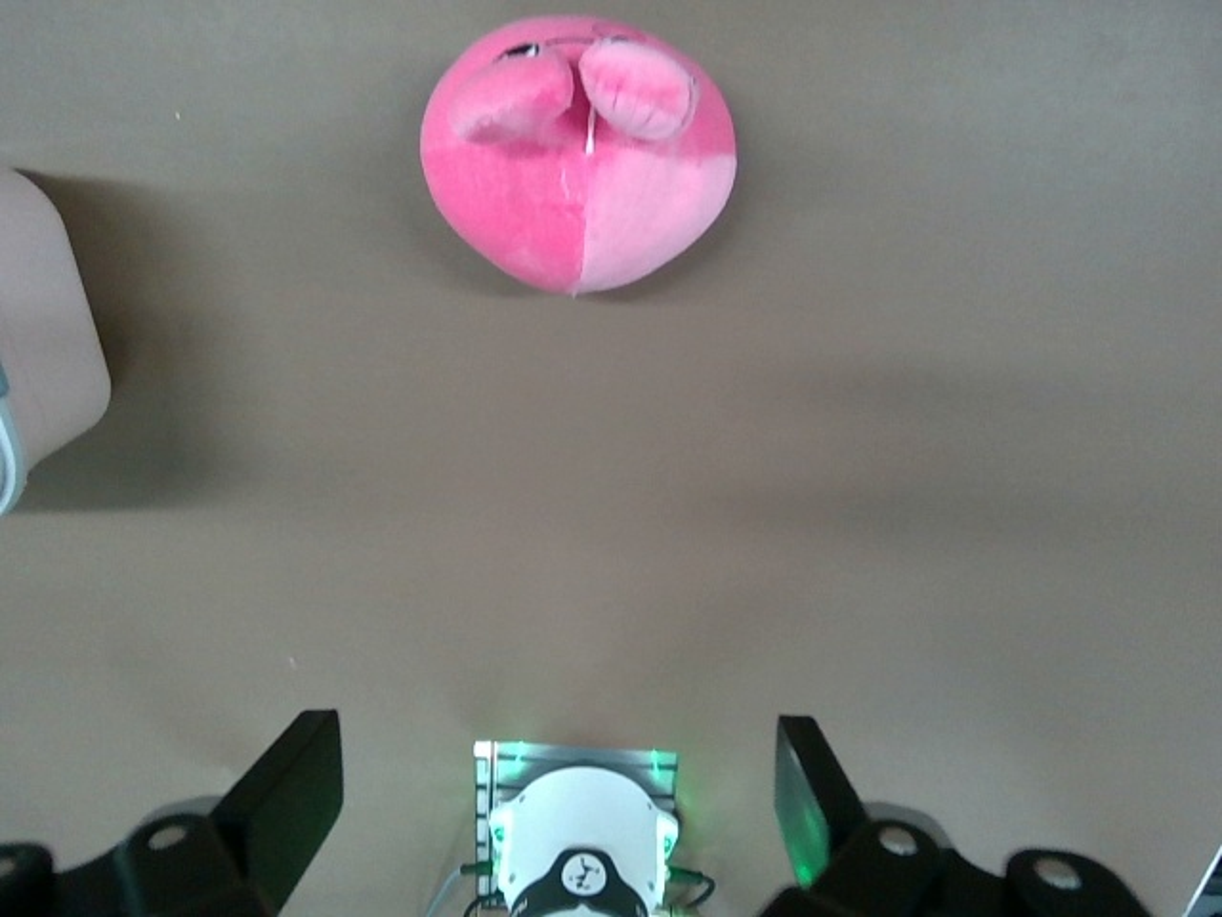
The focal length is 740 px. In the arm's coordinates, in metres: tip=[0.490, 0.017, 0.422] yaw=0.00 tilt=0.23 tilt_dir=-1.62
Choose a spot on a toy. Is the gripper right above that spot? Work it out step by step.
Toy: at (579, 157)
Going straight down, the gripper lands at: (601, 350)
Error right in the picture ≈ -0.006 m
Error up in the picture ≈ 0.130 m
Picture right, in the arm's axes = (cos(yaw), sin(yaw)) = (cos(0.00), sin(0.00)) = (1.000, 0.000)
Picture up, in the arm's axes = (-sin(yaw), cos(yaw)) = (0.000, 1.000)
Move = error right * picture right + error up * picture up = -0.006 * (1.000, 0.000) + 0.130 * (0.000, 1.000) = (-0.006, 0.130) m
Target = tip + move = (0.490, 0.017) + (-0.006, 0.130) = (0.484, 0.147) m
Distance to move = sqrt((-0.006)^2 + 0.130^2) = 0.130 m
Lined up (within 0.02 m)? 0.130 >= 0.02, so no
